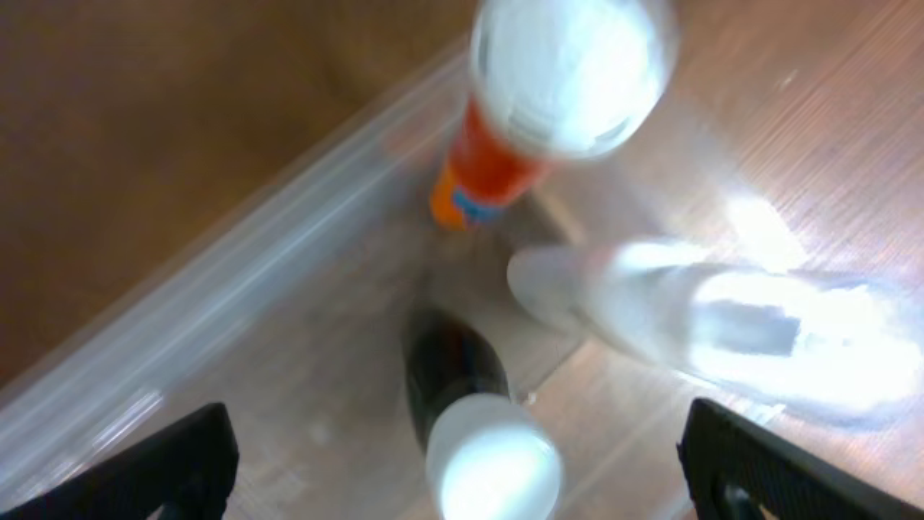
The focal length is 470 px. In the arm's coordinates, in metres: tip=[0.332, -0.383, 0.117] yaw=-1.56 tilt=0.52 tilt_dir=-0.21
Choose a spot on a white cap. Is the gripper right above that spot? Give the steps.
White cap: at (572, 72)
Going straight down, the gripper lands at: (450, 405)
Error right in the image ≈ 0.017 m
Error up in the image ≈ 0.066 m
Image right, in the arm's axes = (cos(yaw), sin(yaw)) = (cos(-1.56), sin(-1.56)) = (0.011, -1.000)
Image up, in the arm's axes = (-sin(yaw), cos(yaw)) = (1.000, 0.011)
Move = error right × image right + error up × image up = 0.017 × (0.011, -1.000) + 0.066 × (1.000, 0.011) = (0.066, -0.016) m
Target = tip + move = (0.332, -0.383) + (0.066, -0.016) = (0.398, -0.399) m
Distance to move = √(0.066² + (-0.016)²) = 0.068 m
Lined up (within 0.02 m)? 0.068 ≥ 0.02, so no
